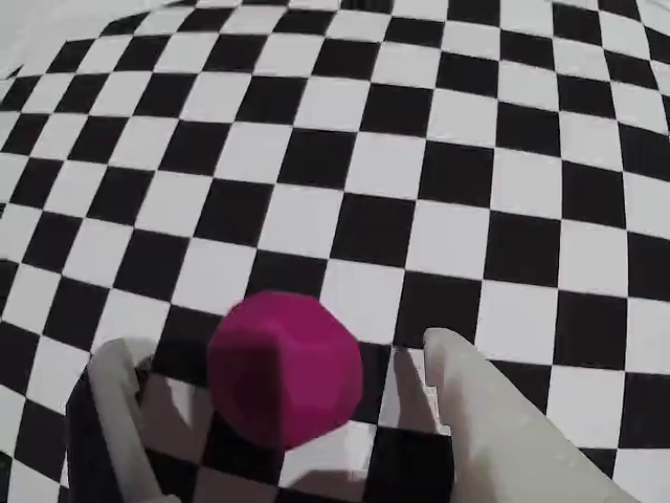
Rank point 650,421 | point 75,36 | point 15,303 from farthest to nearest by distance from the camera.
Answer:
point 75,36 → point 15,303 → point 650,421

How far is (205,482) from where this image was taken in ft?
0.41

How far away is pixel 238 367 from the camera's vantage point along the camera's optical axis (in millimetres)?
107

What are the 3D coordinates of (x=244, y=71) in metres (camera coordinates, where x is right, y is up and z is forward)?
(-0.044, 0.059, 0.182)

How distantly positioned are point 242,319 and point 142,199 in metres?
0.07

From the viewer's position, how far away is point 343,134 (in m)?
0.17

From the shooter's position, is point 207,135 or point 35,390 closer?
point 35,390

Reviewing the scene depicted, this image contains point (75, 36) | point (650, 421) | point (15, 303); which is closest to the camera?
point (650, 421)

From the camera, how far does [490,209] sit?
0.500 feet

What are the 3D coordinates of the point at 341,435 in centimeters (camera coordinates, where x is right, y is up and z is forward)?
(-0.8, -4.4, 12.9)

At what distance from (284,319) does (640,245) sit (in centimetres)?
9.8

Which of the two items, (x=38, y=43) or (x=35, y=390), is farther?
(x=38, y=43)

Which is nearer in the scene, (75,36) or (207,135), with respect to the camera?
(207,135)

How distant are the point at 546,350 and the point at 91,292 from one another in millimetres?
126

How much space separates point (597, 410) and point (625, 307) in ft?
0.09

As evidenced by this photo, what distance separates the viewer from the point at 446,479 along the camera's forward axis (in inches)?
4.84

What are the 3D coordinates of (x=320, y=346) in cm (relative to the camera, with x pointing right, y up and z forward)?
(-1.1, -1.9, 11.0)

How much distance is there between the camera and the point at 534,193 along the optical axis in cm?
15.4

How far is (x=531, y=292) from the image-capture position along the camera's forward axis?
141mm

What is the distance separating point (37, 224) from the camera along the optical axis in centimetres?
15.9

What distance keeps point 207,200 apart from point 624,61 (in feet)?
0.49

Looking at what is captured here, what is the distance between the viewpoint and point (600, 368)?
5.16 inches

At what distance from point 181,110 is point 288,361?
0.353 feet
